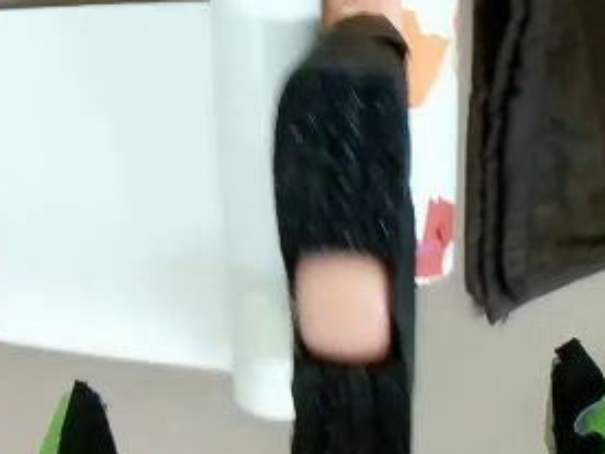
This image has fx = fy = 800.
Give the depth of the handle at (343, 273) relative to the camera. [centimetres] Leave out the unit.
12.4

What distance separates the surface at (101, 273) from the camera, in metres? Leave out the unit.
0.220

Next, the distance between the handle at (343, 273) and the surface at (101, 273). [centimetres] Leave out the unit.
11.5

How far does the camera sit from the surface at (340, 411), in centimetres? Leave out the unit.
13.2

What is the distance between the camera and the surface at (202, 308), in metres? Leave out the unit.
0.214

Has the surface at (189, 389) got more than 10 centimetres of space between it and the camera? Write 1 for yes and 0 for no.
1

